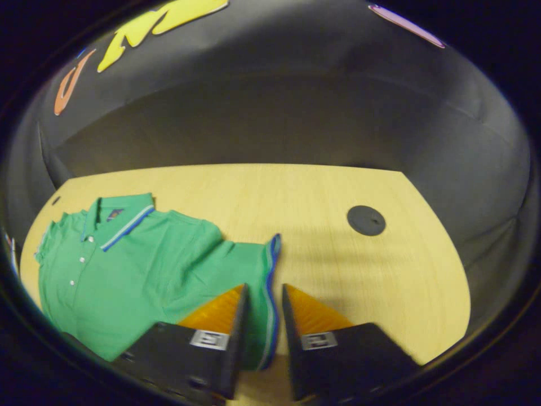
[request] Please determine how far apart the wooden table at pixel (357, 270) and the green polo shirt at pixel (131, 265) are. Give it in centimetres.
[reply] 23.7 cm
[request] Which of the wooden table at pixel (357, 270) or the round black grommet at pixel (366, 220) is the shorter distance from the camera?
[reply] the wooden table
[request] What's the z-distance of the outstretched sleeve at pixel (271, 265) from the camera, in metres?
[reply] 0.151 m
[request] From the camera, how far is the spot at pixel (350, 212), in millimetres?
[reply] 211 mm
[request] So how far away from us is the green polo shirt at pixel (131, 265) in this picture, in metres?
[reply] 0.143 m
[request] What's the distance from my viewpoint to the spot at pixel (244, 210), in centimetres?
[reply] 22.1 cm
